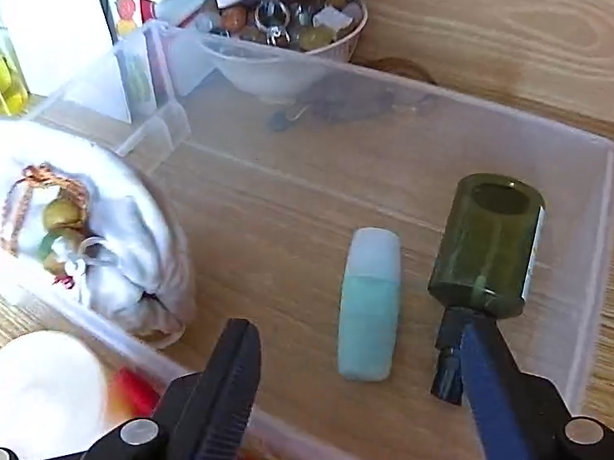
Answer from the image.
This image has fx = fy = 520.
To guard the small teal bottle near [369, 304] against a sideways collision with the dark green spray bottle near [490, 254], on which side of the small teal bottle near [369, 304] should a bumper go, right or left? right
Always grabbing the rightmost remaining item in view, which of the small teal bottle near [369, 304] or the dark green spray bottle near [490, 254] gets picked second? the small teal bottle
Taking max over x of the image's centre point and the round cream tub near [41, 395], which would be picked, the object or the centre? the centre
